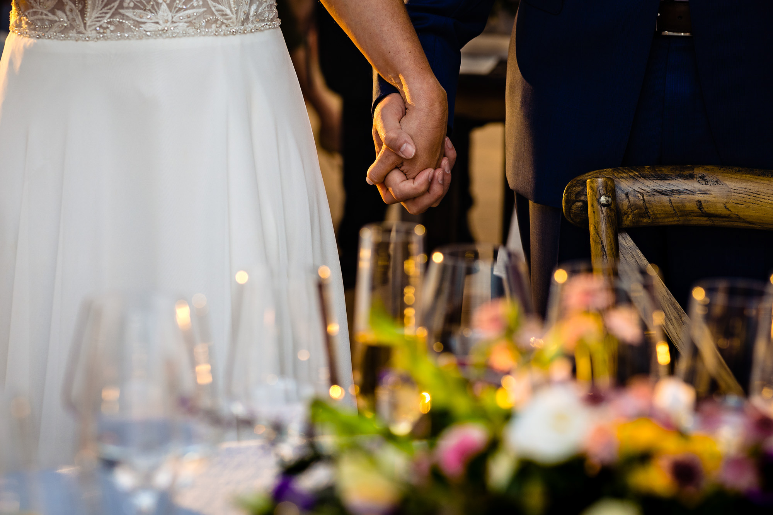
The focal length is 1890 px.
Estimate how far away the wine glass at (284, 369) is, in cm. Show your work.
Opposite edges: (288, 268), (287, 449)
Physical span ~ 13.2 cm
Span in the image = sqrt((288 - 287)**2 + (449 - 268)**2) = 181 px
Depth = focal length * physical span / span in the image = 1890 * 13.2 / 181 = 137.8 cm
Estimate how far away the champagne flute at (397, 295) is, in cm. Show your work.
Opposite edges: (387, 221), (372, 412)
Physical span ~ 16.3 cm
Span in the image = sqrt((387 - 372)**2 + (412 - 221)**2) = 192 px
Depth = focal length * physical span / span in the image = 1890 * 16.3 / 192 = 160.5 cm
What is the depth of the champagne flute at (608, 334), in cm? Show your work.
Opposite edges: (602, 268), (602, 390)
Physical span ~ 8.7 cm
Span in the image = 390 - 268 = 122 px
Depth = focal length * physical span / span in the image = 1890 * 8.7 / 122 = 134.8 cm
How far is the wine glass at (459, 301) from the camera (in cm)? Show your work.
Opposite edges: (464, 244), (464, 358)
Physical span ~ 8.8 cm
Span in the image = 358 - 244 = 114 px
Depth = focal length * physical span / span in the image = 1890 * 8.8 / 114 = 145.9 cm
